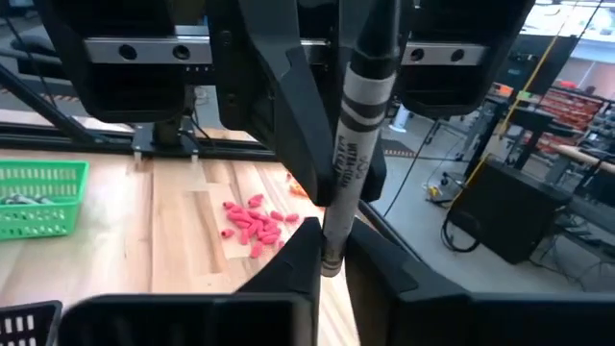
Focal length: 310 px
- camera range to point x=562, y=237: 2.4 meters
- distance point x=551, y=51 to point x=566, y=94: 2.6 meters
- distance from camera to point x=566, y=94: 4.0 meters
